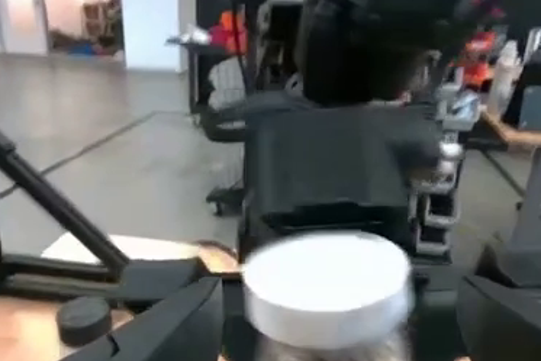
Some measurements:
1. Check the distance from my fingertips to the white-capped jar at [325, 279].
0.015 meters
